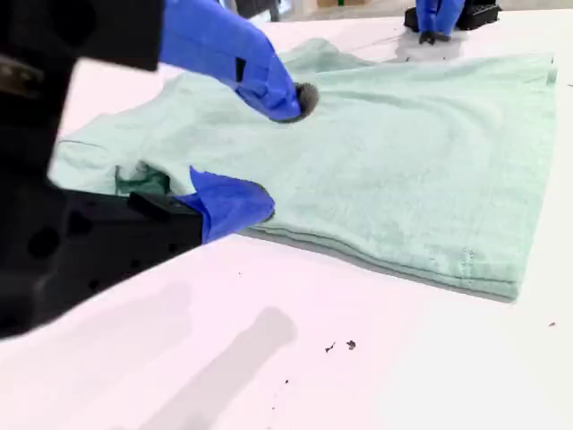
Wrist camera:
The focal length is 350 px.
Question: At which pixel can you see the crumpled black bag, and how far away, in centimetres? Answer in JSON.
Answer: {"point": null, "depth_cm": null}

Question: What depth would a depth sensor at the camera report for the shirt near (403,151) in centimetres? Answer in JSON.
Answer: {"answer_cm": 30.7}

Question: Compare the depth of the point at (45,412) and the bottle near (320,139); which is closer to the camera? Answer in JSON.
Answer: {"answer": null}

